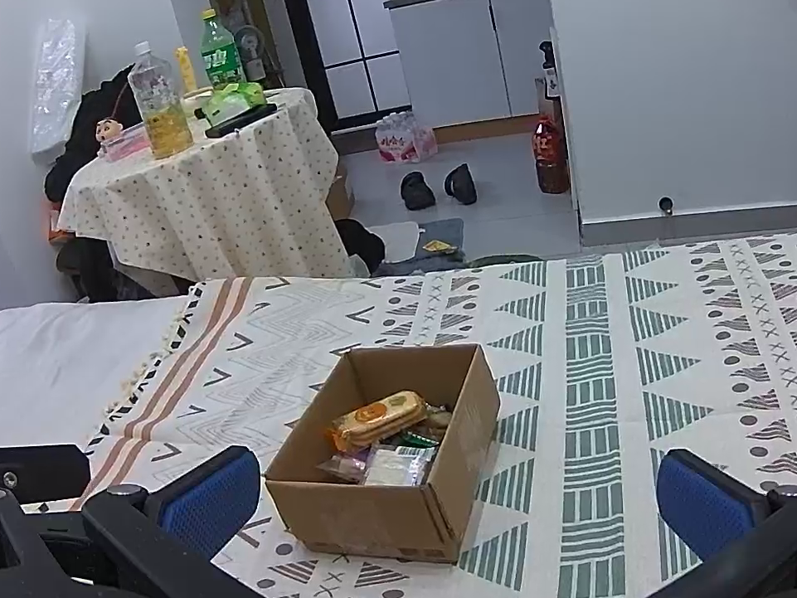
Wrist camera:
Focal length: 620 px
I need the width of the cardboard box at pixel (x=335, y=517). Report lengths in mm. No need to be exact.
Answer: Roughly 182 mm
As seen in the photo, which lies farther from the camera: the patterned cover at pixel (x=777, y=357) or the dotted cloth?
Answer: The dotted cloth
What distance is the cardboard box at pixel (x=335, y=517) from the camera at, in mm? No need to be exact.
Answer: Roughly 484 mm
